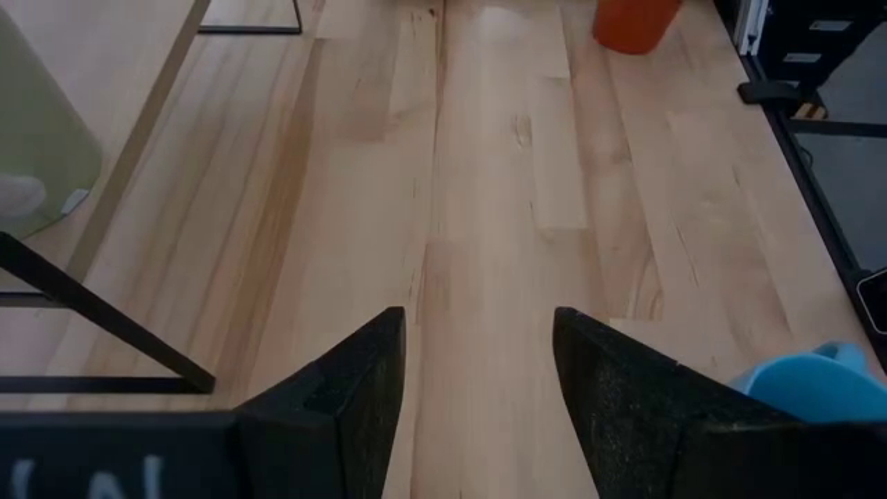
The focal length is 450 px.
**In the left-right direction, how far is the teal mug seen at (818, 386) from the fingers?
a. left by 7.3 inches
b. right by 7.3 inches**
b

**Report the depth value at the teal mug seen at (818, 386).
a. 18.9 inches
b. 38.6 inches
c. 4.5 inches
d. 9.2 inches**
d

**In image space from the wrist cam, does the gripper go up or down toward the teal mug seen at (818, 386)?
a. down
b. up**
a

